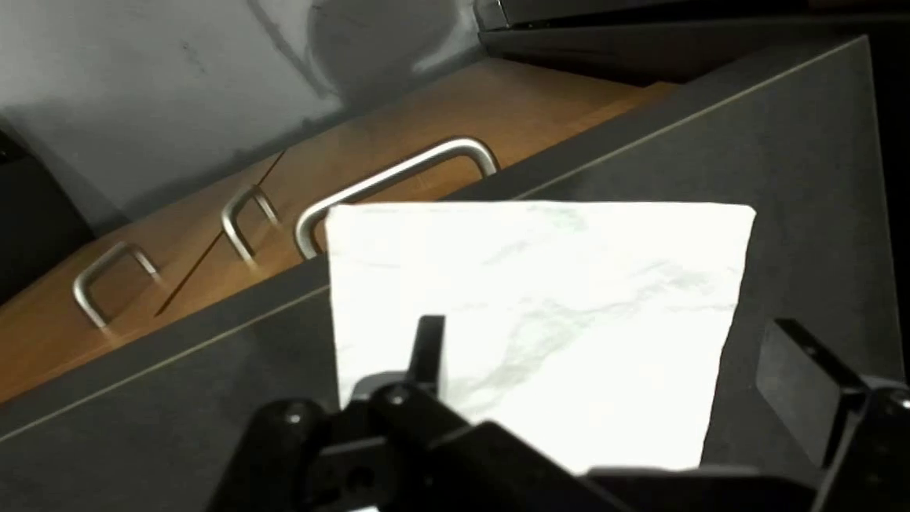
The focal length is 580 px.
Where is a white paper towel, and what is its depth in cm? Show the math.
Position in the image: (582, 291)
Opposite edges: (335, 336), (725, 338)
Size in the image = √((725 − 335)² + (338 − 336)²) = 390 px
Actual size ≈ 14.3 cm
Distance = focal length × actual size ÷ size in the image = 580 × 14.3 ÷ 390 = 21.3 cm
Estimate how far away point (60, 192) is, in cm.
92.7
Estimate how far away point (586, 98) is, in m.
0.412
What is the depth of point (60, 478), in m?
0.196
